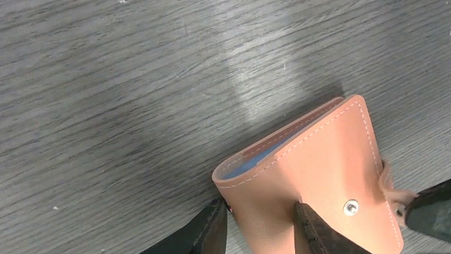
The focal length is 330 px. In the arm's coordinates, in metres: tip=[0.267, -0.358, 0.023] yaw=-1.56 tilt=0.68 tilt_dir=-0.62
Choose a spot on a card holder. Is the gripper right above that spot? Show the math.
Card holder: at (314, 164)
Spot straight below the gripper: (257, 208)
Error right in the image: about 0.023 m
Error up in the image: about 0.021 m
Image right, in the arm's axes = (cos(yaw), sin(yaw)) = (cos(-1.56), sin(-1.56)) = (0.011, -1.000)
Image up, in the arm's axes = (-sin(yaw), cos(yaw)) = (1.000, 0.011)
Move = error right * image right + error up * image up = 0.023 * (0.011, -1.000) + 0.021 * (1.000, 0.011) = (0.021, -0.023) m
Goal = tip + move = (0.267, -0.358) + (0.021, -0.023) = (0.288, -0.381) m
Length of the move = sqrt(0.021^2 + (-0.023)^2) = 0.031 m
Lined up (within 0.02 m)? 0.031 >= 0.02, so no
